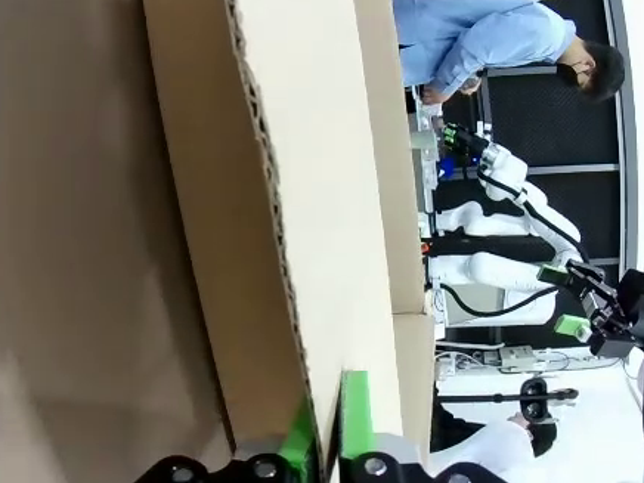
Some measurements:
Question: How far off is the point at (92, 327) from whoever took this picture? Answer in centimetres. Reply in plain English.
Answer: The image puts the point at (92, 327) at a depth of 18.5 centimetres.

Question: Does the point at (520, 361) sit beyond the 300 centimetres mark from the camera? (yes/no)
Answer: Yes.

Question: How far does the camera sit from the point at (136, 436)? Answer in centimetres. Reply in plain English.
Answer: The point at (136, 436) sits 20.3 centimetres from the camera.

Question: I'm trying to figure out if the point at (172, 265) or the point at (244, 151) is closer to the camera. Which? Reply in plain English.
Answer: From the camera's viewpoint, the closer of the point at (172, 265) and the point at (244, 151) is the point at (244, 151).

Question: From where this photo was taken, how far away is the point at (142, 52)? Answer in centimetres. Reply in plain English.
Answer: In this image, the depth of the point at (142, 52) is roughly 22.6 centimetres.

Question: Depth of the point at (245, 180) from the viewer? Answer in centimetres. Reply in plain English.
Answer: The depth of the point at (245, 180) is 21.3 centimetres.

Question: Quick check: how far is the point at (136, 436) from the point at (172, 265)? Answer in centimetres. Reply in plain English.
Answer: Going straight from the point at (136, 436) to the point at (172, 265) covers 8.1 centimetres.

